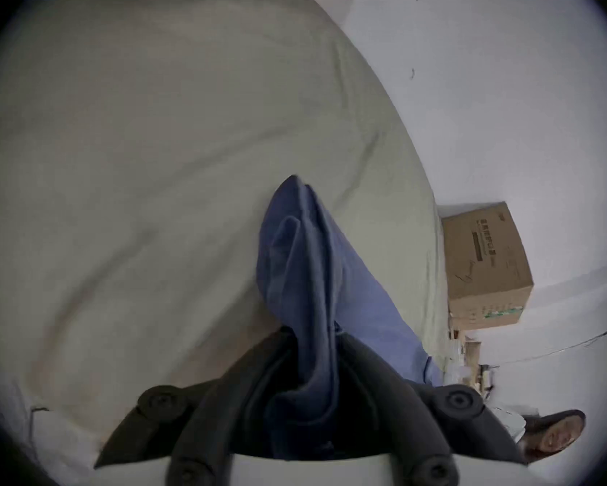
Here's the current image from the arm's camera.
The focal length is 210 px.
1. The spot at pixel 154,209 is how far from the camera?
The spot at pixel 154,209 sits about 86 mm away.
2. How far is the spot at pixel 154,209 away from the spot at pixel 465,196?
About 1436 mm, straight-line.
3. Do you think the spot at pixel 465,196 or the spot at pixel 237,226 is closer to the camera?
It looks like the spot at pixel 237,226 is nearer.
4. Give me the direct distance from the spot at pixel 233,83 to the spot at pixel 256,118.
Best guess: 40 mm.
